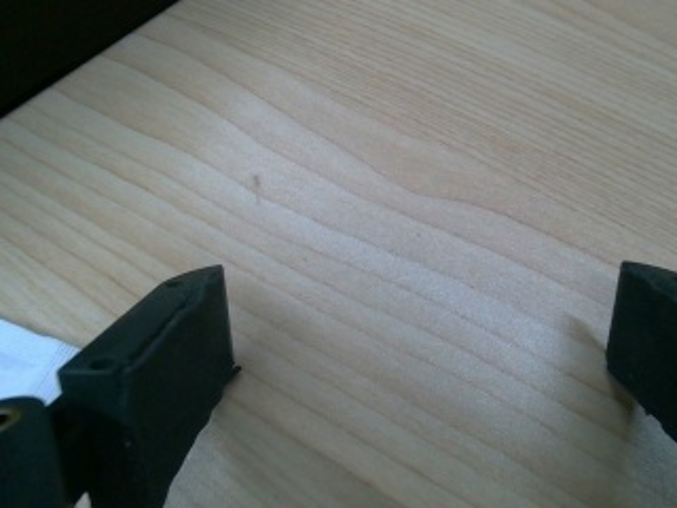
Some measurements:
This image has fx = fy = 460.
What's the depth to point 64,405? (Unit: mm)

61 millimetres

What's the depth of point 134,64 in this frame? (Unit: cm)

15.2 centimetres

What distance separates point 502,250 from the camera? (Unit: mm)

110 millimetres

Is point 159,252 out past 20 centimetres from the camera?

no

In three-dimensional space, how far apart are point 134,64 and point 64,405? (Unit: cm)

12.5 centimetres

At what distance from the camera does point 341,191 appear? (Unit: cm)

12.2 centimetres

